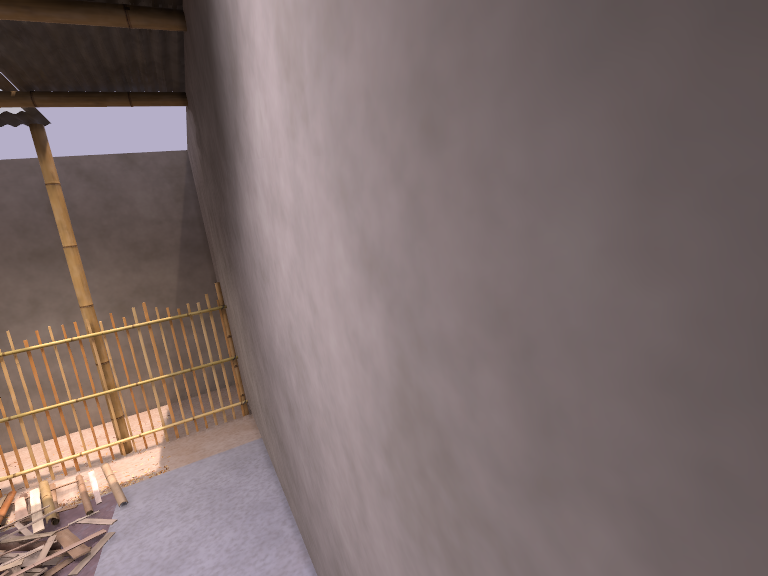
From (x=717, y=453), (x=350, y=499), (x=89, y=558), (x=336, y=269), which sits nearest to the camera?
(x=717, y=453)

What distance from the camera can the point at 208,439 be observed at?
2897 mm

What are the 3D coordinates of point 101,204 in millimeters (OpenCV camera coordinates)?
(-2485, -735, 3430)

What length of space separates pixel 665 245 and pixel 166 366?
425.7 cm

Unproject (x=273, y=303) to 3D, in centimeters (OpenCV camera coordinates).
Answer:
(-32.4, 4.5, 114.4)

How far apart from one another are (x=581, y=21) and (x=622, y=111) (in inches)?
1.95

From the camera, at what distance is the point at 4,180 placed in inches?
123.56

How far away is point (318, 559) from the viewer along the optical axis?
4.709ft

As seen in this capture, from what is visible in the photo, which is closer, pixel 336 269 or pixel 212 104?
pixel 336 269

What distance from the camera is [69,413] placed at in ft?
11.22

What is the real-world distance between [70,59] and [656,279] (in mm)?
2607

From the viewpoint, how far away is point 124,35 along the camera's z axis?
1.77 metres

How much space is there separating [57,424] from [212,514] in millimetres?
2358

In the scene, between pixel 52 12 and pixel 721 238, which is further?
pixel 52 12

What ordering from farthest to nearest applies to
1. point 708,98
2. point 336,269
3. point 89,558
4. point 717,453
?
point 89,558, point 336,269, point 717,453, point 708,98

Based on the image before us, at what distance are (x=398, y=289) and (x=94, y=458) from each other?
3.52 m

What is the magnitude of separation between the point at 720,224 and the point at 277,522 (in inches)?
86.84

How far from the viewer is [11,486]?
101.31 inches

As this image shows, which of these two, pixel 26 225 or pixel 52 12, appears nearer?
pixel 52 12

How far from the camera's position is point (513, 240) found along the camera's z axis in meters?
0.26

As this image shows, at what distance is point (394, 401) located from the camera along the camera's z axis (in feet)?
1.60

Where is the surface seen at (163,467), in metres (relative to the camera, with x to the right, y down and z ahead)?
(-1.470, 1.197, 2.600)

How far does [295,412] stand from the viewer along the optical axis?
120.1 cm
